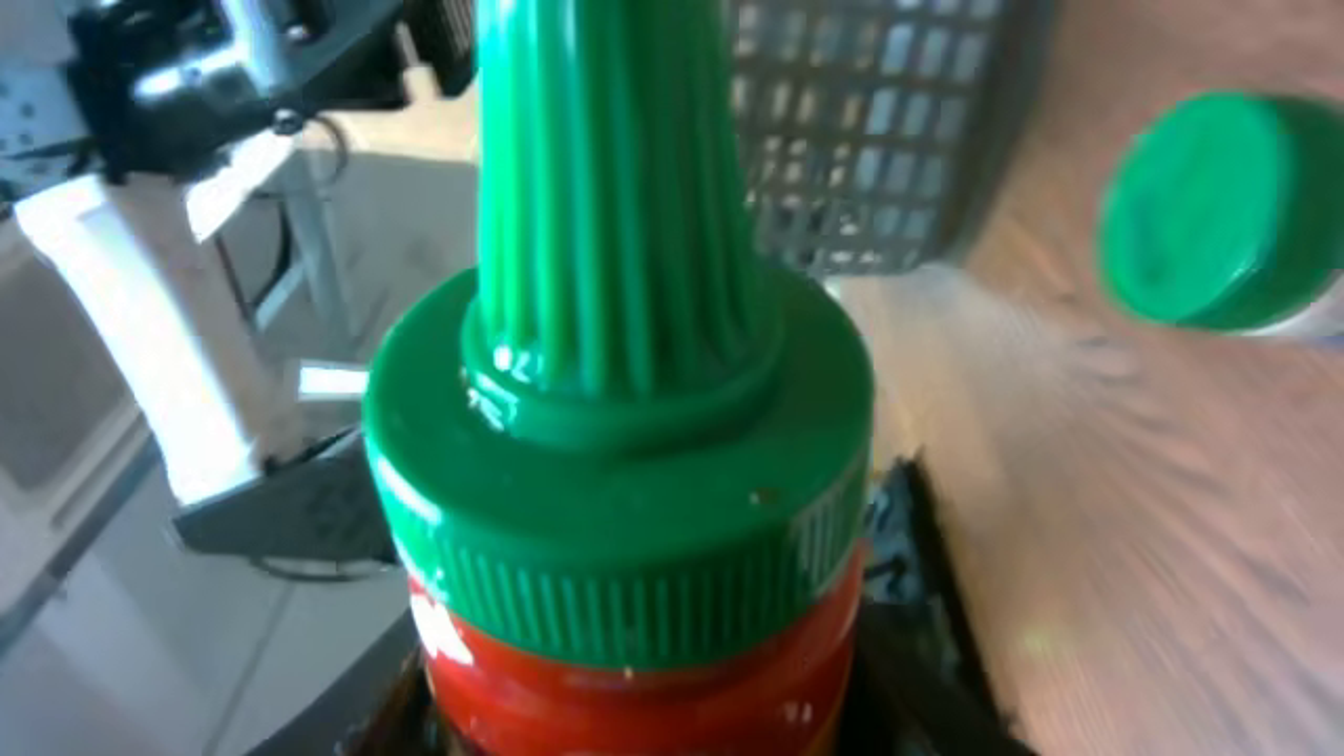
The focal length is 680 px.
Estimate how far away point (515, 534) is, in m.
0.05
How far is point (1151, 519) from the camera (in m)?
0.28
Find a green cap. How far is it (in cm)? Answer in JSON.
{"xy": [1221, 213], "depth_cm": 17.7}
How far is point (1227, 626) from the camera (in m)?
0.25
